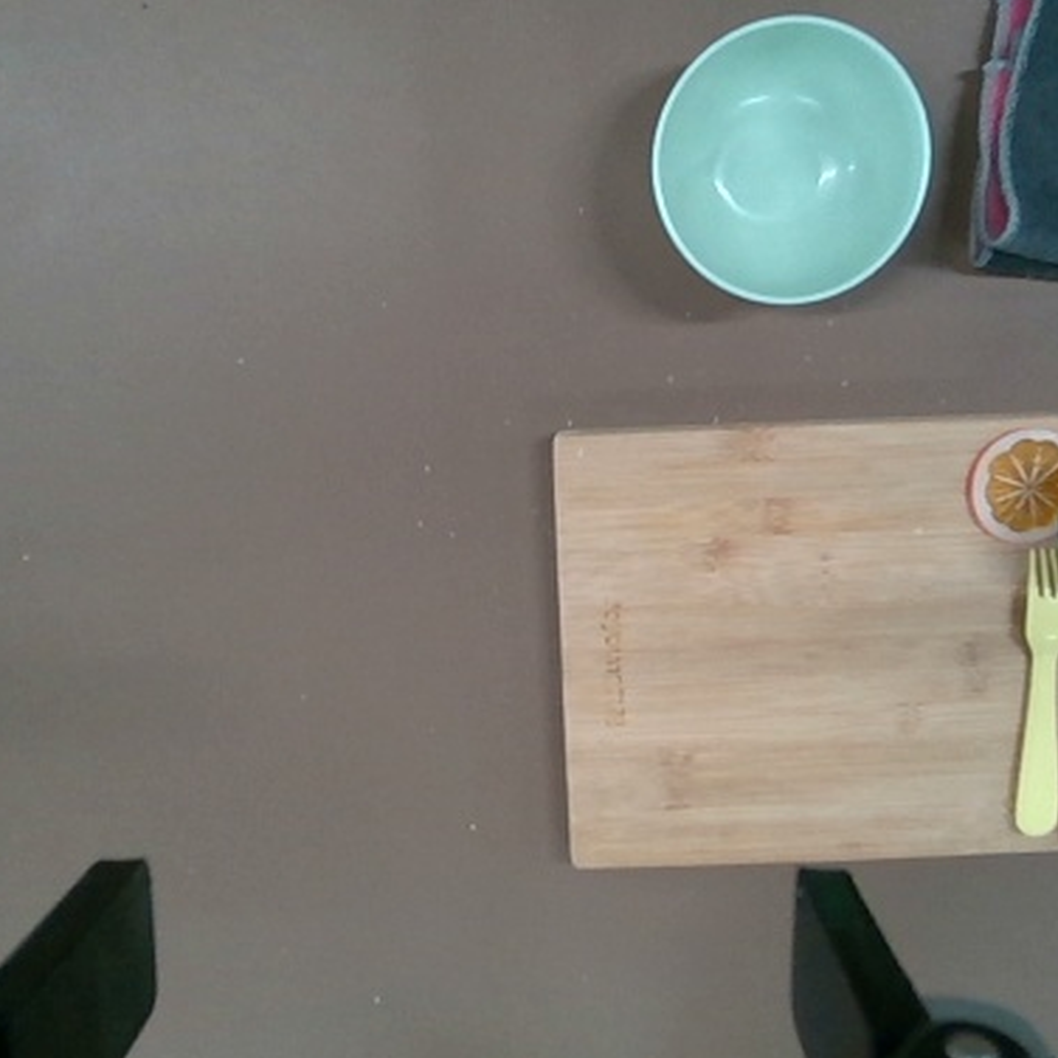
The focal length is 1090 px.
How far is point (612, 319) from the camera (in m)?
0.537
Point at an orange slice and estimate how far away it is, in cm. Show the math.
Location: (1028, 476)
Edges: (996, 537), (1045, 432)
Size in the image = √((1045 − 996)² + (537 − 432)²) = 116 px
True size ≈ 5.6 cm
Depth = focal length × true size / size in the image = 1090 × 5.6 / 116 = 52.6 cm
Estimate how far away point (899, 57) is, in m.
0.507
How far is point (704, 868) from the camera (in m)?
0.603
